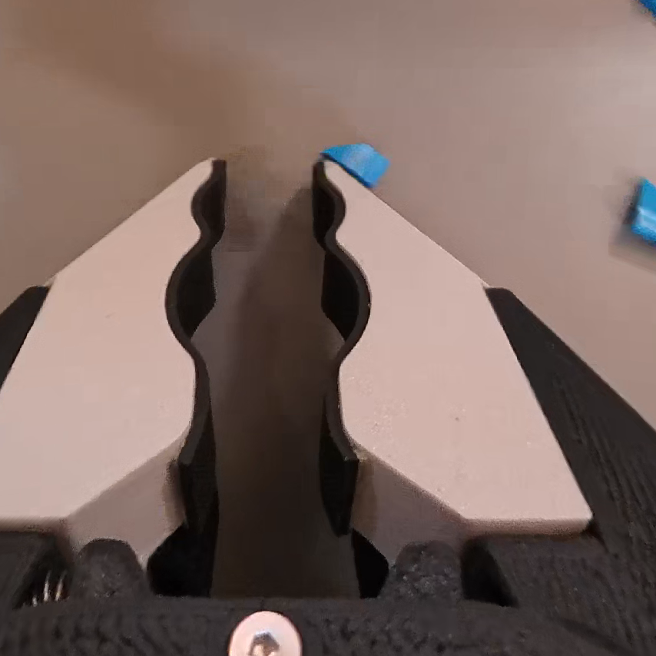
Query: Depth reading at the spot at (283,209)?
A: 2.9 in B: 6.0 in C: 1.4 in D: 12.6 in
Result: B
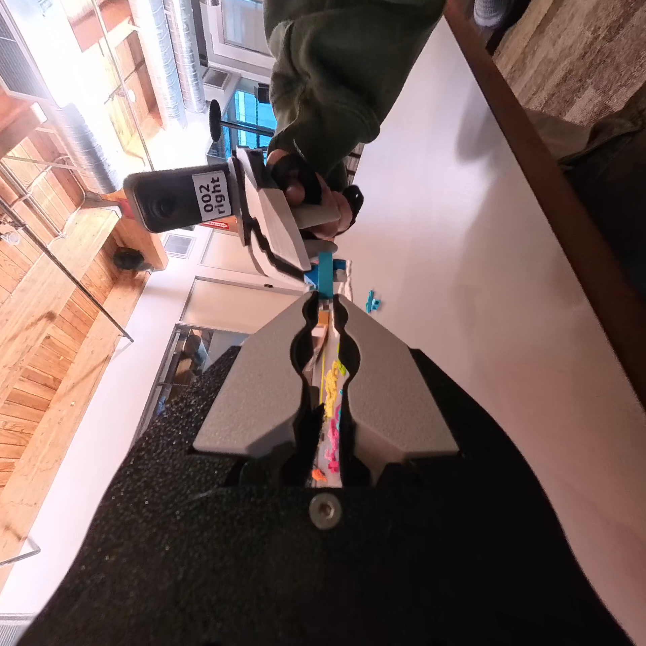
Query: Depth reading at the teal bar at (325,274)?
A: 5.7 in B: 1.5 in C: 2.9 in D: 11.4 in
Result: A
